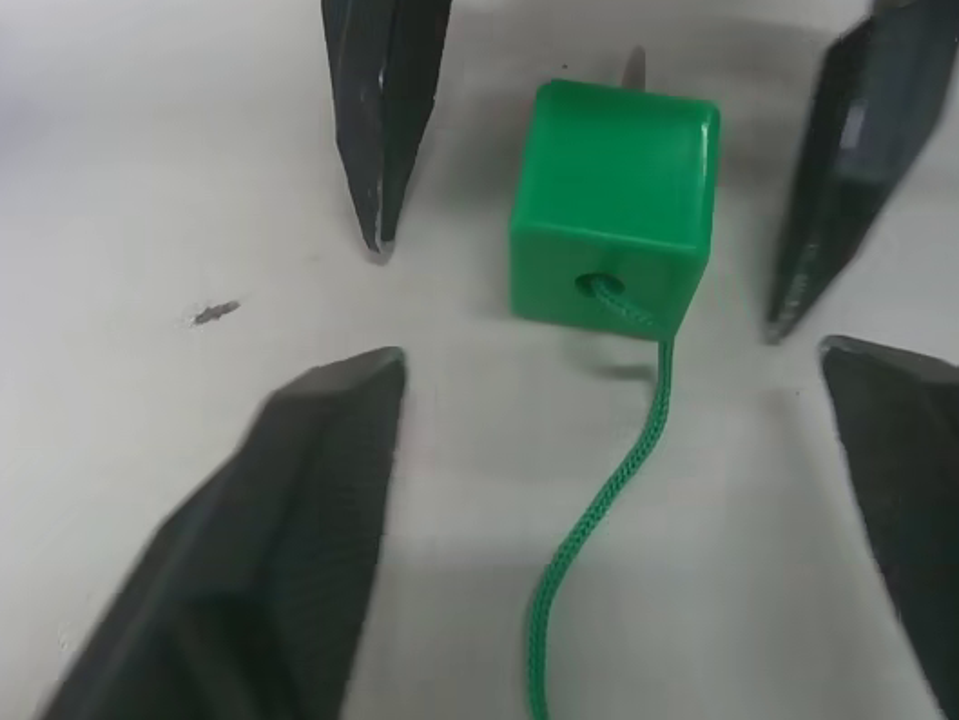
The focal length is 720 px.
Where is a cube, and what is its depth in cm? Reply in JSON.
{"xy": [613, 202], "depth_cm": 10.0}
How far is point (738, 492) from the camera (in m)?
0.11
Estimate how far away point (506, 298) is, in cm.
12.3
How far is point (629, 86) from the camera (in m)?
0.14
